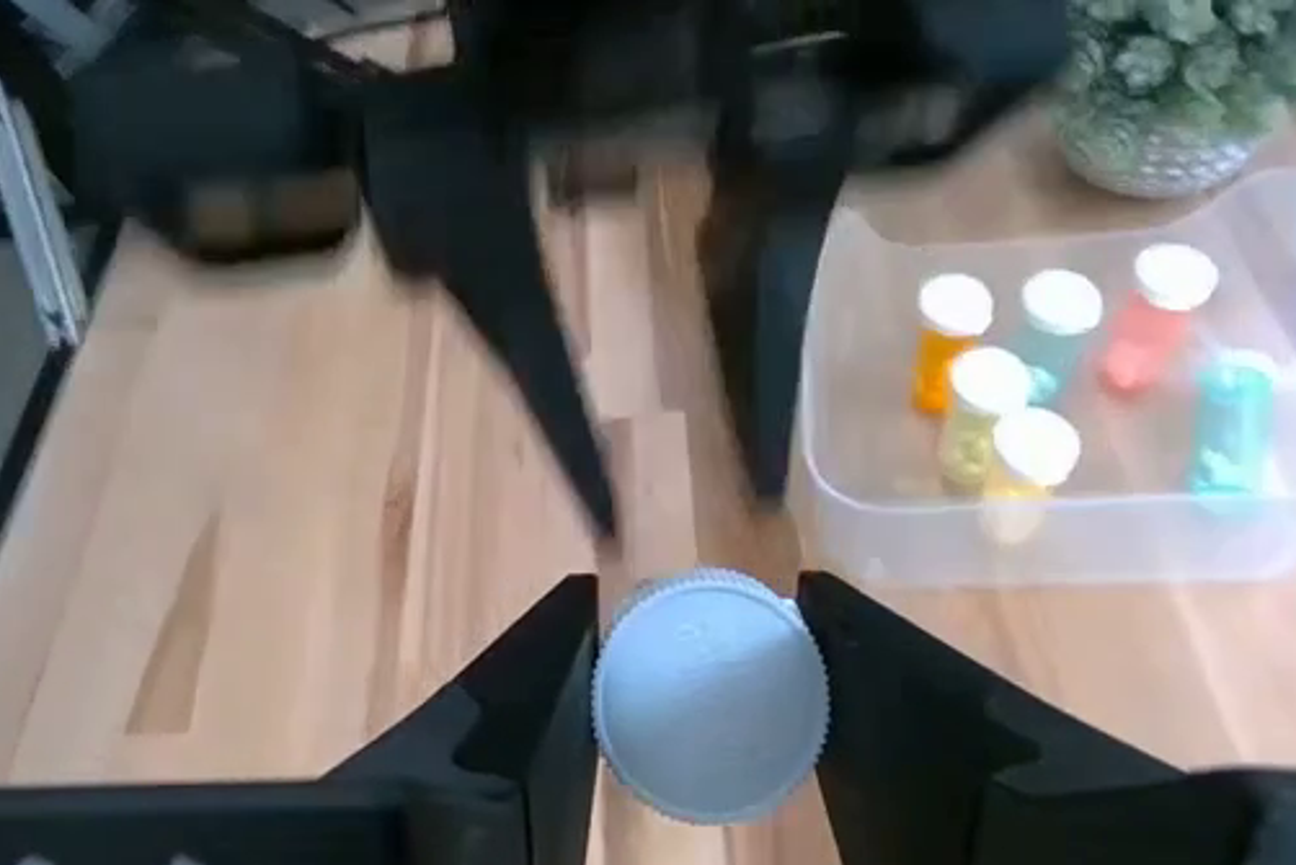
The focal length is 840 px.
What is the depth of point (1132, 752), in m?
0.061
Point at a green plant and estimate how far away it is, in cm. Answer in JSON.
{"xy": [1199, 65], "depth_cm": 32.1}
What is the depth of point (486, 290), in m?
0.161
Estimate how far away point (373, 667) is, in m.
0.351
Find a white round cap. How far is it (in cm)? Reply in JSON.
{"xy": [711, 688], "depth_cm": 8.8}
